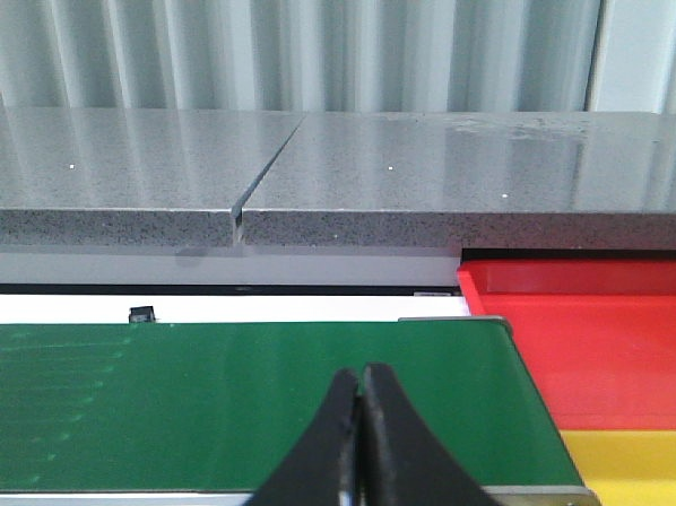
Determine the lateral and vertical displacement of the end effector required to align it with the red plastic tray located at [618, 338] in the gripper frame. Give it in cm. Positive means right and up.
(22.3, -16.8)

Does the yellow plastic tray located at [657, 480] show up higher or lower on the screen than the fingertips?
lower

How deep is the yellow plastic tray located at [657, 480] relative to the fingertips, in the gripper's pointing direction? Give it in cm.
17.2

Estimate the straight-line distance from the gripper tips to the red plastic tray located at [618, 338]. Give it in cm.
44.0

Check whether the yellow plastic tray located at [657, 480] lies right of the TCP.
yes

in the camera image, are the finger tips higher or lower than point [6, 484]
higher

